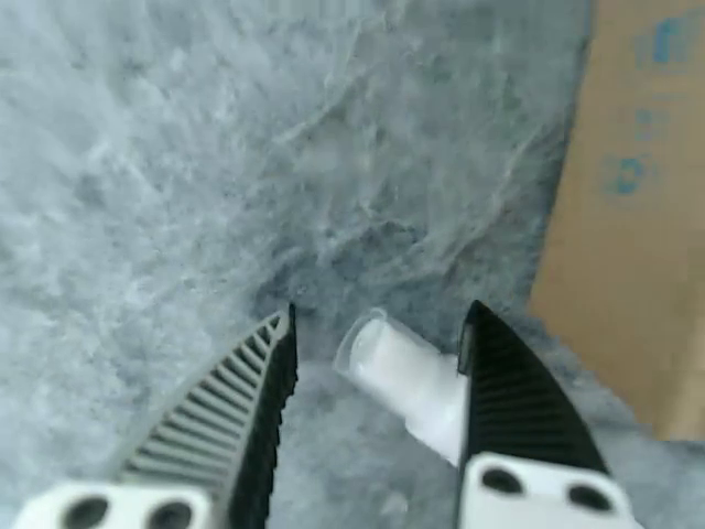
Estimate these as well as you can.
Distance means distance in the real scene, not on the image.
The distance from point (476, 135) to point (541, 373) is 55mm.
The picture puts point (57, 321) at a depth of 126mm.
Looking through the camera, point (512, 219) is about 122mm away.
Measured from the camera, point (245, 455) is 86mm away.
